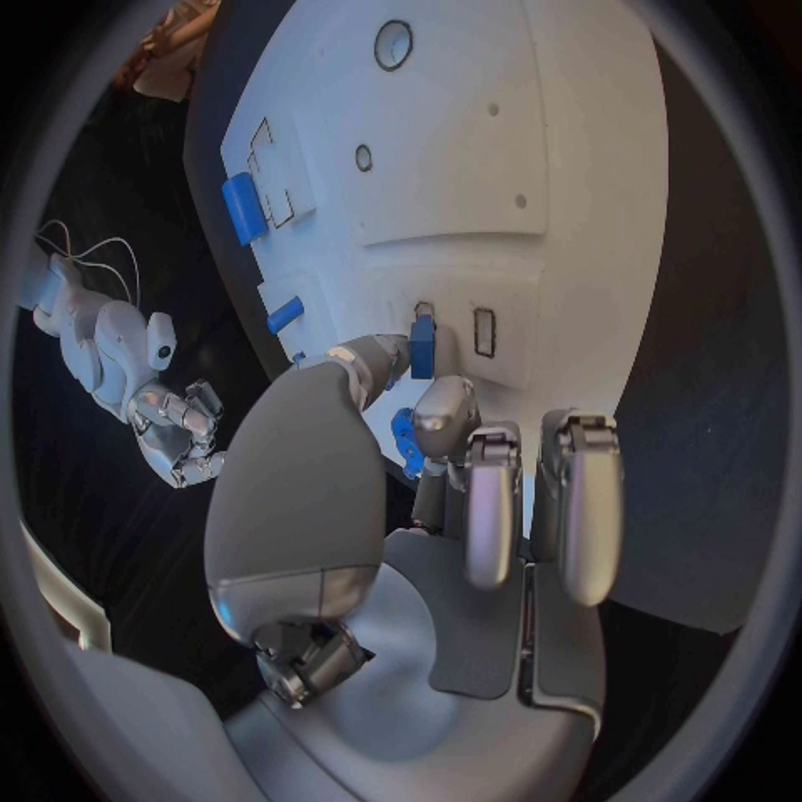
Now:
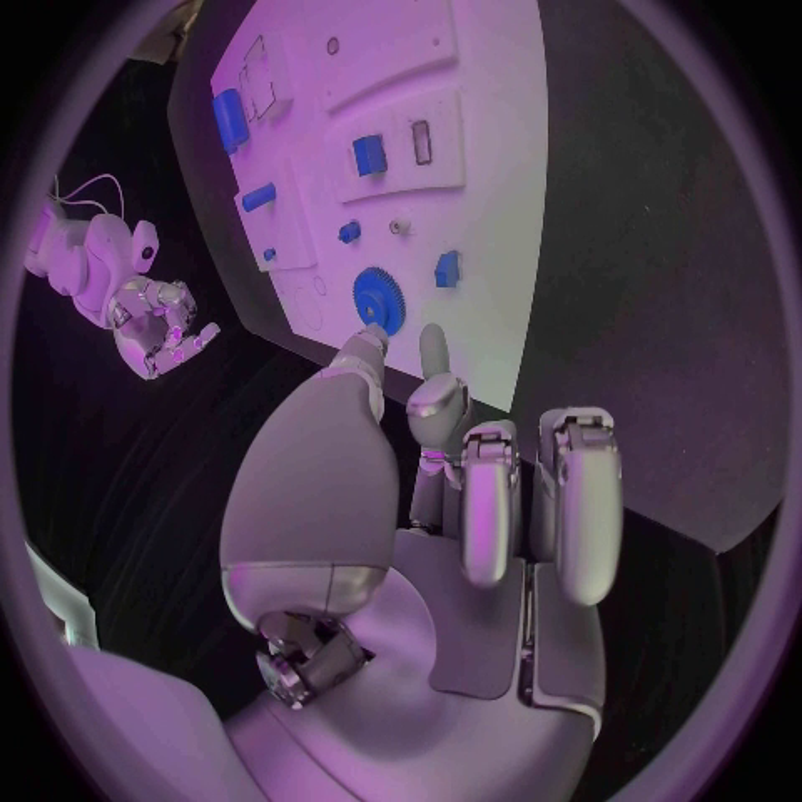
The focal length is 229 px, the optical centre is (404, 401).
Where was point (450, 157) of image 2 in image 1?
[516, 360]
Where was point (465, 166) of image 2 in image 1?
[531, 367]
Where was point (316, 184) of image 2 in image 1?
[350, 314]
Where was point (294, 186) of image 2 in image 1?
[324, 307]
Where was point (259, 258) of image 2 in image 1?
[288, 351]
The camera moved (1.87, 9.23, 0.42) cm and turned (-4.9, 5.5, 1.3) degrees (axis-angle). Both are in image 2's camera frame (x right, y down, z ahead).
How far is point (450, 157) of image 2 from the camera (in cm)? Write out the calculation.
Same point in image 1: (516, 360)
Lens distortion: too large to triangulate
Estimated depth: about 10.8 cm
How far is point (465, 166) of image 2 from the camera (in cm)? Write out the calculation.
Same point in image 1: (531, 367)
Lens distortion: too large to triangulate
Estimated depth: about 11.1 cm
